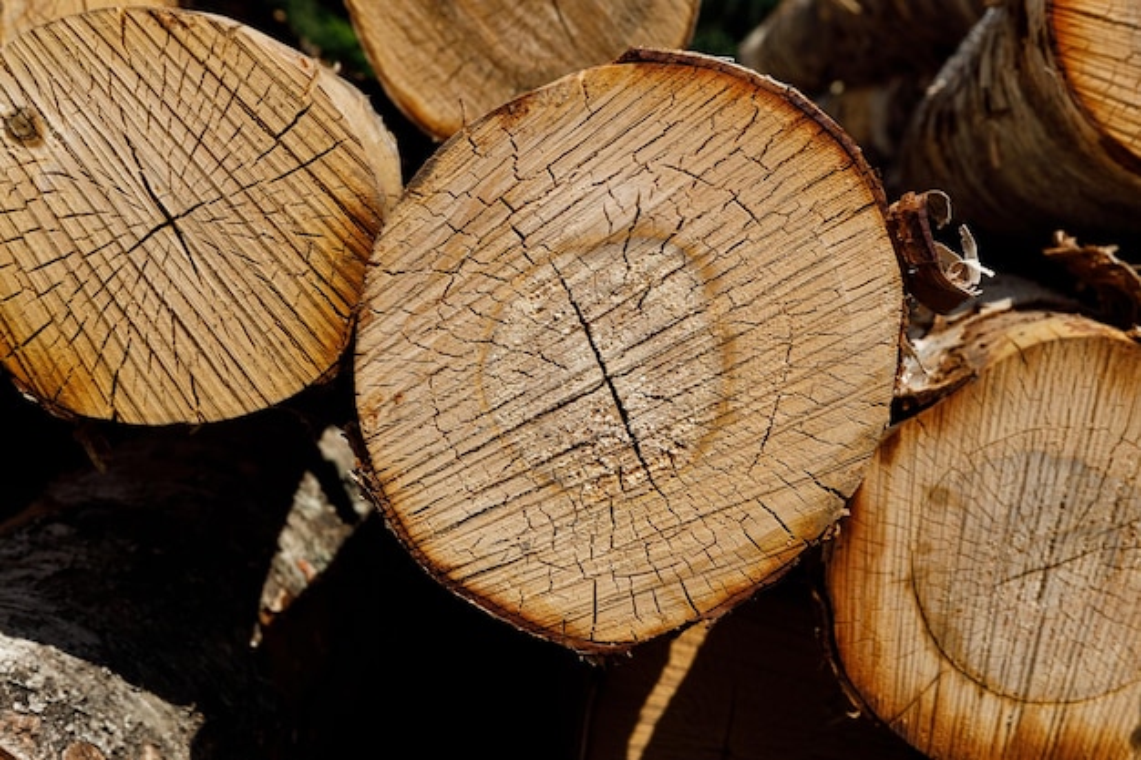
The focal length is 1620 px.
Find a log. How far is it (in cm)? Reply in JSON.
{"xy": [627, 347], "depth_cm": 69.8}
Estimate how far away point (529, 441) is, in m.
0.707
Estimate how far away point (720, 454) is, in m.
0.704
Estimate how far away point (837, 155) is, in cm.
68.5
